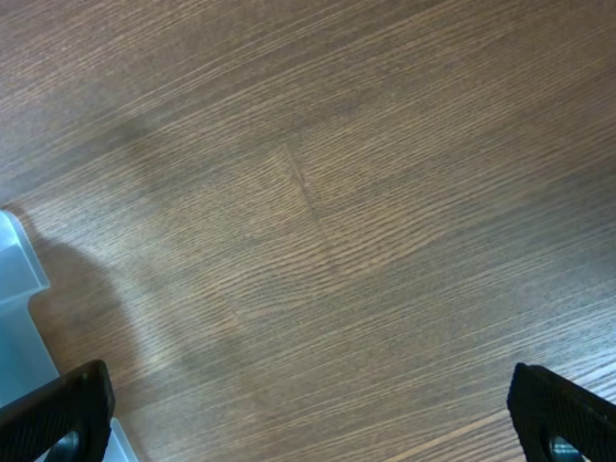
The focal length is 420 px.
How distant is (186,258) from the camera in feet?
0.947

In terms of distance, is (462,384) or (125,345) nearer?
(462,384)

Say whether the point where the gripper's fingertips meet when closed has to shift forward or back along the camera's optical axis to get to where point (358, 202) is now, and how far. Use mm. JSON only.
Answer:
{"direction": "forward", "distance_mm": 182}

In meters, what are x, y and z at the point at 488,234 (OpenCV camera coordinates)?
(0.119, 0.002, 0.270)

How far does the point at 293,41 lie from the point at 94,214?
182 millimetres

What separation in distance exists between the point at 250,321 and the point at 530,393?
0.716 ft

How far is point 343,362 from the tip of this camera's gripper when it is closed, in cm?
19.4

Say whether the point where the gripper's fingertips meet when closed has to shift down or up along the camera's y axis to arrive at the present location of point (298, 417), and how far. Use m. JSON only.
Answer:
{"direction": "down", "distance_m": 0.092}

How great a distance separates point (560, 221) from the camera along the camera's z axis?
265mm

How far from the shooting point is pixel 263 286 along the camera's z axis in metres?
0.284

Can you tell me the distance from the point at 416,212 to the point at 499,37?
0.127 m

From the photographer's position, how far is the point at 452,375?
0.273 m

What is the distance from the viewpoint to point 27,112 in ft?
0.976

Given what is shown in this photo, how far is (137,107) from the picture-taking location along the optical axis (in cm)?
29.0

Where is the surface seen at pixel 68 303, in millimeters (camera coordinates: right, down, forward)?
(-168, 51, 297)

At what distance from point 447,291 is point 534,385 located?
19.4cm

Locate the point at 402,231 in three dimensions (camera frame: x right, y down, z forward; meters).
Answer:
(0.063, 0.000, 0.275)

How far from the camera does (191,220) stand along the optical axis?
0.288 metres

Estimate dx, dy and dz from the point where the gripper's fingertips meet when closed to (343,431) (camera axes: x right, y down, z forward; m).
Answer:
(0.021, 0.101, 0.185)

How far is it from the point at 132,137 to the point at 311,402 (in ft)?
0.718

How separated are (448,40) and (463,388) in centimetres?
23.1

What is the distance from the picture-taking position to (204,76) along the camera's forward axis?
286 millimetres

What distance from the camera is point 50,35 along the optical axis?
29.5 cm

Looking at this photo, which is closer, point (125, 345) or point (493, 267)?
point (493, 267)
